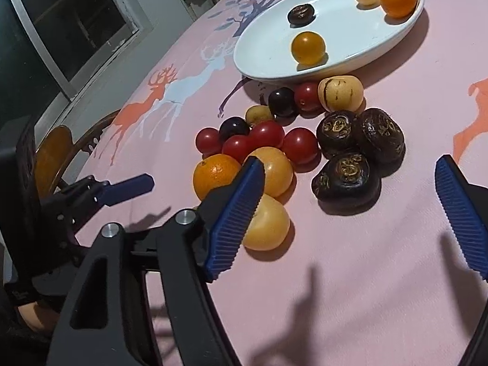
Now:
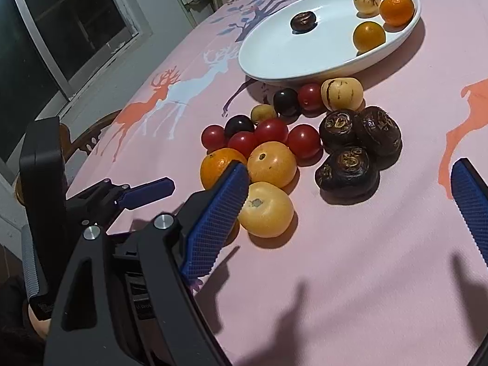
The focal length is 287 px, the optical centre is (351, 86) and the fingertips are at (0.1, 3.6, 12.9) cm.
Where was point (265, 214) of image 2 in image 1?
[258, 227]
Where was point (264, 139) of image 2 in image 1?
[258, 143]
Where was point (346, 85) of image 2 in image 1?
[344, 85]
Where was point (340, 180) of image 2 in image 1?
[338, 191]
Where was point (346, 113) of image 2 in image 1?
[345, 115]
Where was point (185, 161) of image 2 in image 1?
[180, 166]
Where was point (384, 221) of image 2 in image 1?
[386, 235]
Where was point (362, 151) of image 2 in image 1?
[362, 158]
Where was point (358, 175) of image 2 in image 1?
[357, 185]
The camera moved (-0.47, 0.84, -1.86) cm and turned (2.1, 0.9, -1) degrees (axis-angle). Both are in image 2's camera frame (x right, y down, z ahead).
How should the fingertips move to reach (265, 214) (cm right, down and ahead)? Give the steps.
In image 1: (258, 227)
Lens distortion: too large to triangulate
Depth ≈ 17.6 cm
Right of the camera ≈ -5.9 cm
Down from the camera ≈ 8.8 cm
Offset = (right, down, depth) − fingertips = (-5.9, 8.8, 17.6) − (0.1, 3.6, 12.9) = (-6.0, 5.2, 4.7) cm
Is that point where the fingertips would close? no
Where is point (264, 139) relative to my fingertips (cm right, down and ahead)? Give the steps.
In image 1: (258, 143)
Lens distortion: small
Without the rotation = (258, 143) rotated by (-2.1, -0.9, 1) degrees = (251, 153)
Parallax in y = 153 − 139 = 14 px
Pixels from centre = 153 − 86 = 67 px
Depth = (focal length × move down − pixels from centre × move ahead) / parallax = (287 × 0.84 − 67 × (-1.86)) / 14 = (241.08 − (-124.62)) / 14 = 365.7 / 14 = 26.1 cm
Right of the camera ≈ -8.3 cm
Down from the camera ≈ 5.0 cm
Offset = (right, down, depth) − fingertips = (-8.3, 5.0, 26.1) − (0.1, 3.6, 12.9) = (-8.4, 1.4, 13.2) cm
Is that point where the fingertips would close? no
